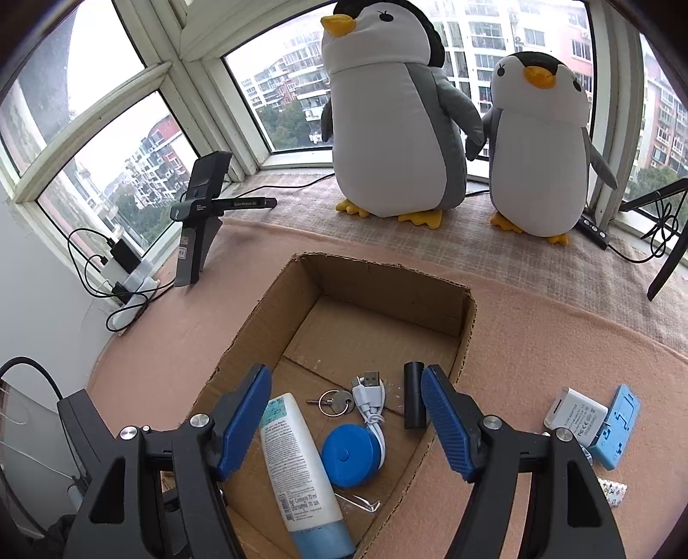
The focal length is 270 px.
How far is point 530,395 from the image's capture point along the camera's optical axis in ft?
0.53

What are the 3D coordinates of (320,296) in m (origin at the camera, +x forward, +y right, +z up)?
(0.295, -0.028, -0.002)

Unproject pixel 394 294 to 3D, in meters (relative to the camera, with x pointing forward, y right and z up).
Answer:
(0.228, 0.043, 0.000)

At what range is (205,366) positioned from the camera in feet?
1.05

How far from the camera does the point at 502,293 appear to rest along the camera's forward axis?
0.22m

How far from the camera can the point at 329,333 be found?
267 mm

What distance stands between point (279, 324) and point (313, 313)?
44 mm

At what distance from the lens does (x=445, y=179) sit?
0.27 meters

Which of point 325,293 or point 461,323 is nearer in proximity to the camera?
point 461,323

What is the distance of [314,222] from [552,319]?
345 millimetres

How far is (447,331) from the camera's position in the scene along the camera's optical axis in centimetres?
21.8

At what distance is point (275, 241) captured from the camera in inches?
15.97

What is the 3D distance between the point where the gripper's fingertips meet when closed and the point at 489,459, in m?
0.08

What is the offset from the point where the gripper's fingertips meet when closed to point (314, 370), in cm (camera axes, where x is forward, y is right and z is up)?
(11.9, -3.1, -3.6)

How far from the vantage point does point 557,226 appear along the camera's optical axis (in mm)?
215

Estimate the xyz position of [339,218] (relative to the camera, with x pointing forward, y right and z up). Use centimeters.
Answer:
(38.4, -0.7, 11.4)

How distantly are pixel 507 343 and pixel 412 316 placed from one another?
9.1cm

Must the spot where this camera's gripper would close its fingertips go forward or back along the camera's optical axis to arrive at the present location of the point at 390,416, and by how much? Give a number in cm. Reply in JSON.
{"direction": "forward", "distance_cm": 7.3}

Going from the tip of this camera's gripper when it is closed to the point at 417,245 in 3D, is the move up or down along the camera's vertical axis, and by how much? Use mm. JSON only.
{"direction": "up", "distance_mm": 94}

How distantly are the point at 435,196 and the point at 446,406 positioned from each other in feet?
0.88

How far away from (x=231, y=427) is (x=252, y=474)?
0.20 meters

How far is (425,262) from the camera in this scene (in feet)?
0.93

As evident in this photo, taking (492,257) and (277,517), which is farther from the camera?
(492,257)

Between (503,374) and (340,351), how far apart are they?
15.2 cm
